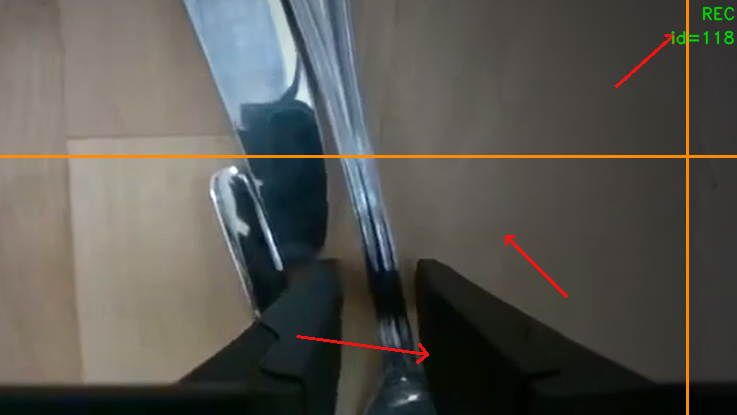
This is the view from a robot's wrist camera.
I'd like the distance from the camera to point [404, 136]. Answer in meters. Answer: 0.10m
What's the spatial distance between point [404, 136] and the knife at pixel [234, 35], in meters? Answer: 0.04m
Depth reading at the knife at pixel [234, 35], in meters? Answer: 0.09m
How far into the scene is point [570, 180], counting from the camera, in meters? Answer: 0.11m
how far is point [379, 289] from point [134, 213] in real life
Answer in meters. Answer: 0.05m
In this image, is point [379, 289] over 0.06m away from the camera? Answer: Yes
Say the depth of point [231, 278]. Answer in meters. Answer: 0.10m
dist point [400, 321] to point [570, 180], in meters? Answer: 0.05m
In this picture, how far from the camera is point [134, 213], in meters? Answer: 0.09m
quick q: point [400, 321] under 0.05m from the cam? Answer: No
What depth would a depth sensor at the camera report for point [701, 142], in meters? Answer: 0.11m
